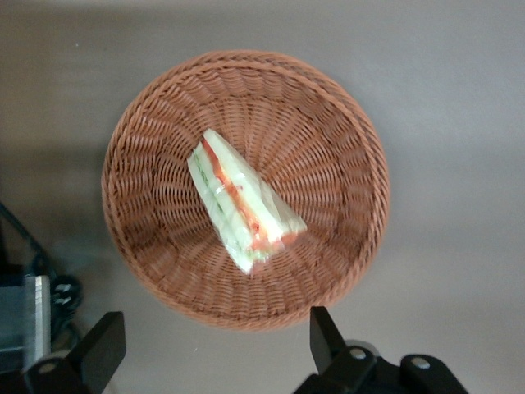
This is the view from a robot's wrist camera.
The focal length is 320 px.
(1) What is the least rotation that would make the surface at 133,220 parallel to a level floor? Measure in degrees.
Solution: 58 degrees
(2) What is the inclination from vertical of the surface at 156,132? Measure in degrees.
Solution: 28 degrees
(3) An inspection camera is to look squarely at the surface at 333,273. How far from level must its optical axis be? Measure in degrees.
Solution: 28 degrees
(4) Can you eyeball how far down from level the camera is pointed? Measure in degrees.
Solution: 77 degrees
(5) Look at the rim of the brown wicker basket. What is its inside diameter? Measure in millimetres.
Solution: 274 mm
